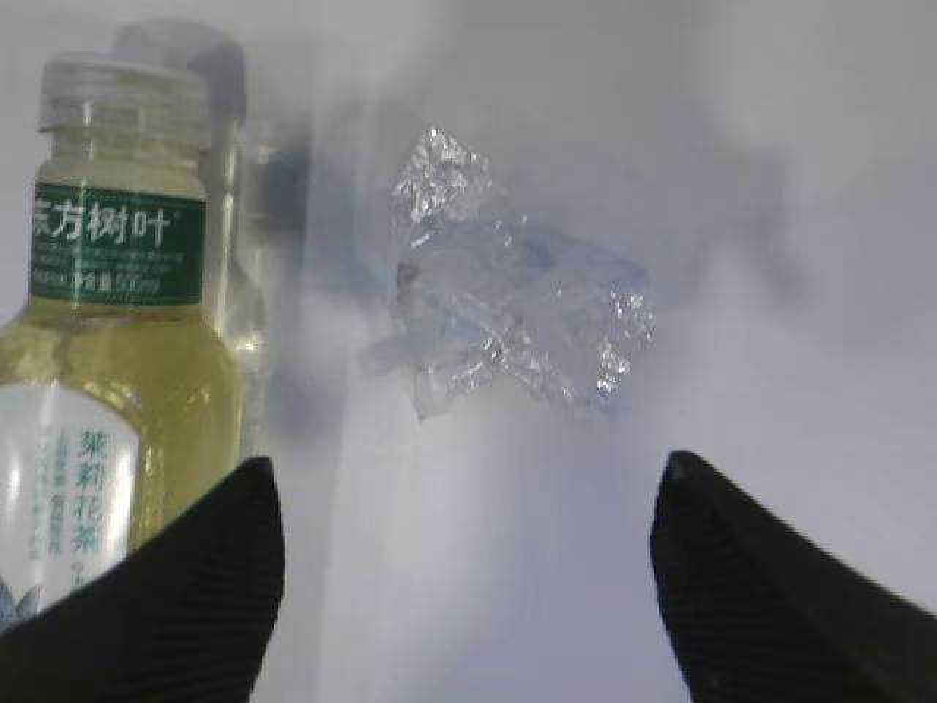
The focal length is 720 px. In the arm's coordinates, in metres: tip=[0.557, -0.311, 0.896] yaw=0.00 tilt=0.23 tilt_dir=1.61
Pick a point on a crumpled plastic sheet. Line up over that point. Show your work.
Crumpled plastic sheet: at (513, 308)
Where the gripper would land: (462, 355)
Offset right in the image ~ 0.016 m
Offset up in the image ~ 0.011 m
Image right, in the arm's axes = (cos(yaw), sin(yaw)) = (cos(0.00), sin(0.00)) = (1.000, 0.000)
Image up, in the arm's axes = (-sin(yaw), cos(yaw)) = (0.000, 1.000)
Move = offset right * image right + offset up * image up = 0.016 * (1.000, 0.000) + 0.011 * (0.000, 1.000) = (0.016, 0.011) m
New position = tip + move = (0.557, -0.311) + (0.016, 0.011) = (0.573, -0.300) m
Distance to move = sqrt(0.016**2 + 0.011**2) = 0.019 m
Lined up already (within 0.02 m)? 0.019 < 0.02, so yes
